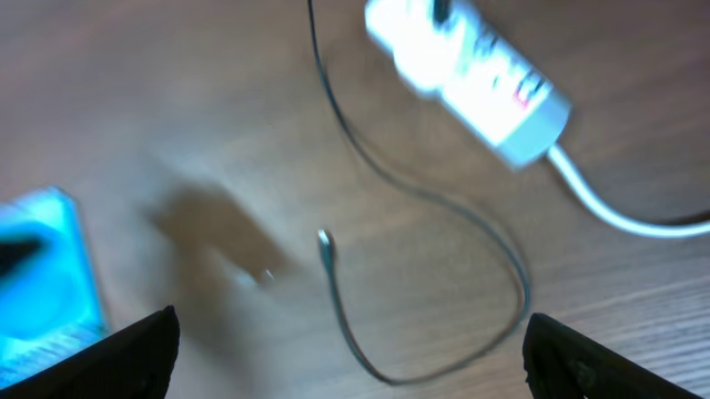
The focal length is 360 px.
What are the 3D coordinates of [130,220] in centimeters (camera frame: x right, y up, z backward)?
(-26.0, -2.5, -42.0)

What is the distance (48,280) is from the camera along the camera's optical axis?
25.7 cm

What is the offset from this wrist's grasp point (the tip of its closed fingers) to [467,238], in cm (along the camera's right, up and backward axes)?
(10.9, -0.3, -24.3)

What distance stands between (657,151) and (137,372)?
392 mm

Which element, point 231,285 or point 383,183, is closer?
point 383,183

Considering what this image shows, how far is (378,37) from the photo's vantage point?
1.154 ft

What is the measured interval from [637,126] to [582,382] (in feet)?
1.071

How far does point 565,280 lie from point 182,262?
15.33 inches

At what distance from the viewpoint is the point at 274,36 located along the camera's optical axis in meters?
0.386

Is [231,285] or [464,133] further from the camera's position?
[231,285]

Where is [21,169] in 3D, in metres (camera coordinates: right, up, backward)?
(-0.424, 0.038, -0.458)

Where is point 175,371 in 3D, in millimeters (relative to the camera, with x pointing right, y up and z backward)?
(-198, -195, -402)

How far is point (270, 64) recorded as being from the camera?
0.386 m

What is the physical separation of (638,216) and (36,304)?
0.476 meters

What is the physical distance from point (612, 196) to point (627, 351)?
13.4 cm

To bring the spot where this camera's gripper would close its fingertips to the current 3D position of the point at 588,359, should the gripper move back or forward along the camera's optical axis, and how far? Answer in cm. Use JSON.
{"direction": "back", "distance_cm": 2.4}

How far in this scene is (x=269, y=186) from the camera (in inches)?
15.06

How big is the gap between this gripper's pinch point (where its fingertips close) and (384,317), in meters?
0.273

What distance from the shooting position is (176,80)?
411 mm

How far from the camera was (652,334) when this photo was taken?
303 millimetres

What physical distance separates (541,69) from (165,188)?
410 millimetres

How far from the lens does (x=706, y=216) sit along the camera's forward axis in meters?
0.298

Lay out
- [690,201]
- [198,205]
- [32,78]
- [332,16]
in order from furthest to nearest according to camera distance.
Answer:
[32,78]
[198,205]
[332,16]
[690,201]

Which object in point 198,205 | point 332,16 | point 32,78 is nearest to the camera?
point 332,16

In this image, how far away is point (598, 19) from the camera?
1.044 feet

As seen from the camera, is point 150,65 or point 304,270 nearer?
point 304,270

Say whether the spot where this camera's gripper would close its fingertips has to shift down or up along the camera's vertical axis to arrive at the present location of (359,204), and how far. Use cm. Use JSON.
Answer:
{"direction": "up", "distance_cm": 2.9}
